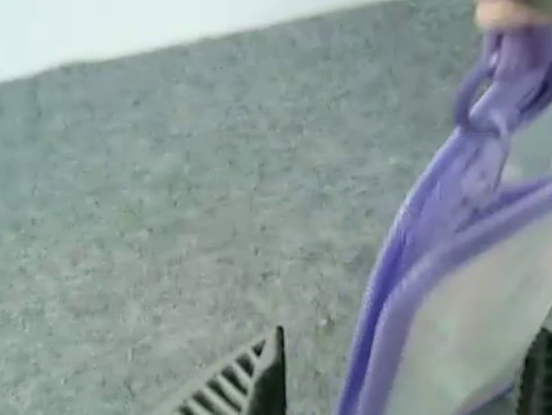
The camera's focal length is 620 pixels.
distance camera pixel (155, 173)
Around 44.9cm.

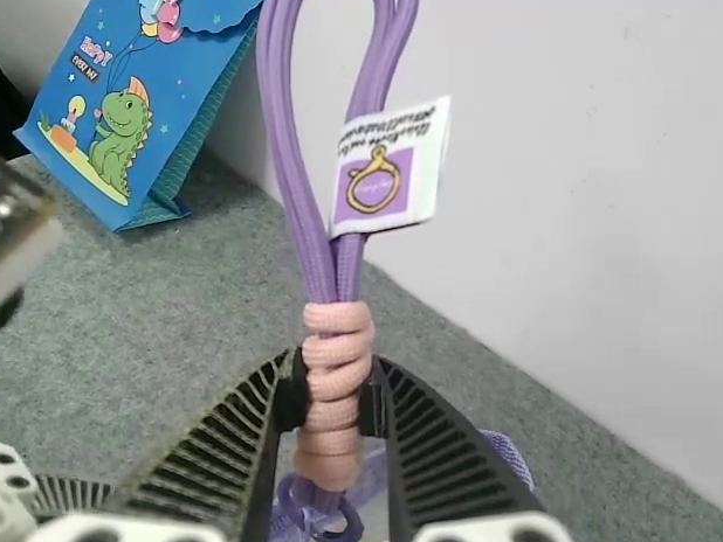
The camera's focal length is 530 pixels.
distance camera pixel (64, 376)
Around 41.1cm.

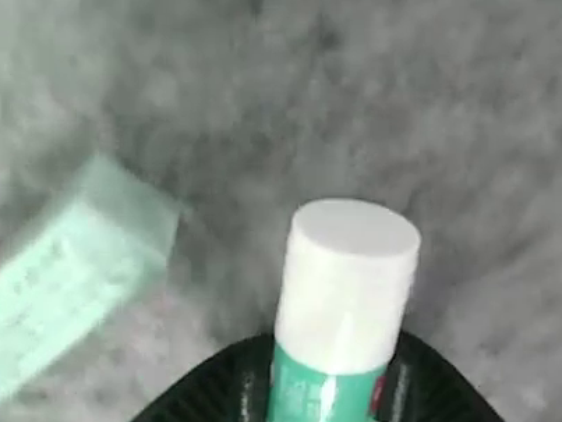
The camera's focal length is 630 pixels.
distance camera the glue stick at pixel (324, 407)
Around 9.9cm.

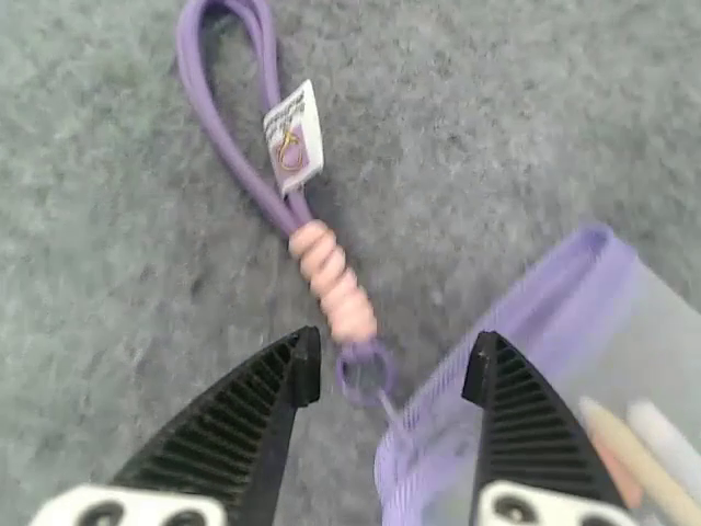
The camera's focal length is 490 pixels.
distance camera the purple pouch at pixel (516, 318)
Around 17.8cm.

